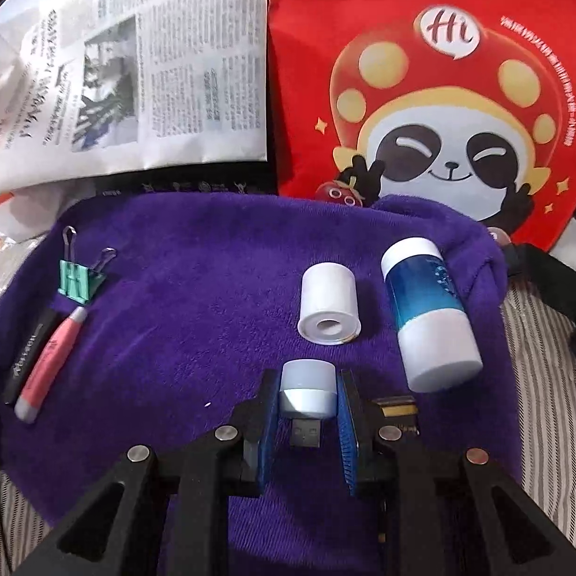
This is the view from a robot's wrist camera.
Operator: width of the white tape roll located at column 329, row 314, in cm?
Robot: My estimate is 2.6 centimetres.
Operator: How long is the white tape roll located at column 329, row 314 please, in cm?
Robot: About 4.1 centimetres.
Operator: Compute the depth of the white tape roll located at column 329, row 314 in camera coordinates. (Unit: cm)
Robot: It's roughly 12.9 centimetres from the lens.
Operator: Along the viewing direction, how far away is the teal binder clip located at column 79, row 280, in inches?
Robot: About 6.2 inches.
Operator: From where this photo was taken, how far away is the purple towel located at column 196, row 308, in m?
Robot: That's 0.160 metres.
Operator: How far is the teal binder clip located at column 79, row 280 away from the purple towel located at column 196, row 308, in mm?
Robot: The distance is about 100 millimetres.
